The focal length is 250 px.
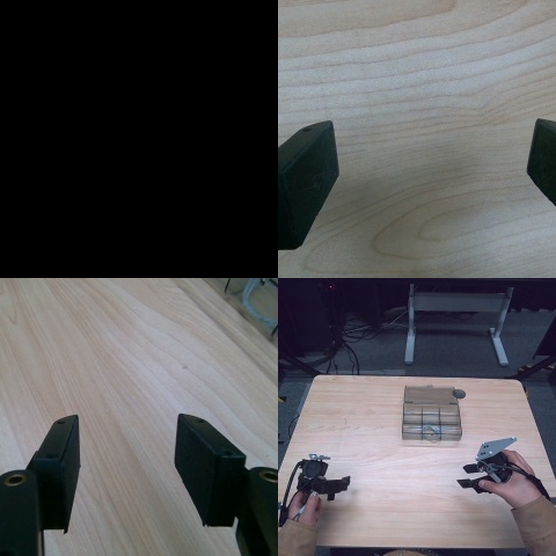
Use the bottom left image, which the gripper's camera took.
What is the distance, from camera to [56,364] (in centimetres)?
21.6

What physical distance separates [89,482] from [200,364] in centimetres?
13.1

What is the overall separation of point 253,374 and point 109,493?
148mm

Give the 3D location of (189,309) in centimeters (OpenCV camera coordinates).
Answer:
(4.6, -10.0, 24.3)

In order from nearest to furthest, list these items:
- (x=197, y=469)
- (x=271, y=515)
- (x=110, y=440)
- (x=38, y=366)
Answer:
(x=271, y=515), (x=197, y=469), (x=110, y=440), (x=38, y=366)

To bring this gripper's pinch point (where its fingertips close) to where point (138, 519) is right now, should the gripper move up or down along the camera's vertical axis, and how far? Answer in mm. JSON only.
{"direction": "down", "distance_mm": 62}

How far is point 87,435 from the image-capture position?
19.1 cm

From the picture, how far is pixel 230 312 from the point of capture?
0.24m

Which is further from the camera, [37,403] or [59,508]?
[37,403]

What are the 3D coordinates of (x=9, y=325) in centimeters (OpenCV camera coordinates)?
(-12.7, -9.1, 23.4)

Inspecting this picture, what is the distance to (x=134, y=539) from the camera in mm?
164

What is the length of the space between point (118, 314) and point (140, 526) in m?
0.19

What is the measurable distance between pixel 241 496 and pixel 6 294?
11.41 inches

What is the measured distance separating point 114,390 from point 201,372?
7.3 centimetres

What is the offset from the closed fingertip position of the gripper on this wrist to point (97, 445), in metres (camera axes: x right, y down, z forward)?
(-0.026, 0.015, 0.075)

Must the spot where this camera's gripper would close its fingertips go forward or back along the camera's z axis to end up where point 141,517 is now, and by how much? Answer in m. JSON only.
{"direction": "forward", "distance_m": 0.057}

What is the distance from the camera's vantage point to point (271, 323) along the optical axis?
0.23 m

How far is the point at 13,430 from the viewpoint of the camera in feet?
0.62

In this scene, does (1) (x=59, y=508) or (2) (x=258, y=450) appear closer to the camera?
(1) (x=59, y=508)

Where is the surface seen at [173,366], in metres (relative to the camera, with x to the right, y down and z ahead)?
(0.028, -0.042, 0.217)

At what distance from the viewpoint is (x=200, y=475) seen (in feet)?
0.28

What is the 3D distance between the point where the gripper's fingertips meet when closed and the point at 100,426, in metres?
0.09

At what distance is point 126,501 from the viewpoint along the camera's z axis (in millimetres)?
173

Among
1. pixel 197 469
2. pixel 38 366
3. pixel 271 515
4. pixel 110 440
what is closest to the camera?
pixel 271 515

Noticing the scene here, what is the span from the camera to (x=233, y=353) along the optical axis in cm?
22.3

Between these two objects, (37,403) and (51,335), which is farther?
(51,335)
